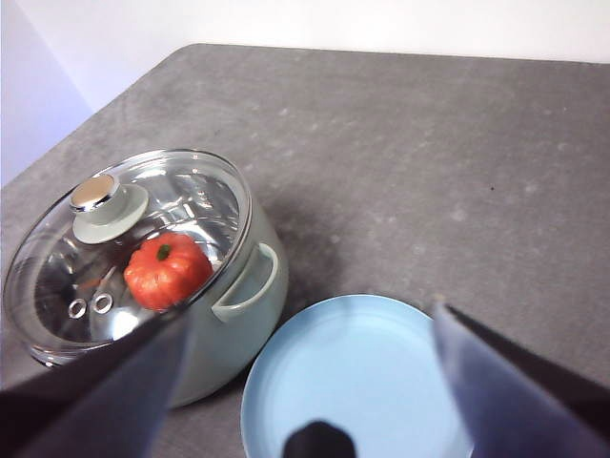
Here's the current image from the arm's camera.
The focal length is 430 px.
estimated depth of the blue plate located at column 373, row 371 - 0.40 m
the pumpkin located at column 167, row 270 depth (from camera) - 0.41 m
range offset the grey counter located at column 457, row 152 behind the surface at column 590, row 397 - 0.49 m
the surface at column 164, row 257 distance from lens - 0.41 m
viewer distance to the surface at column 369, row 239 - 0.51 m
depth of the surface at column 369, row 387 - 0.39 m
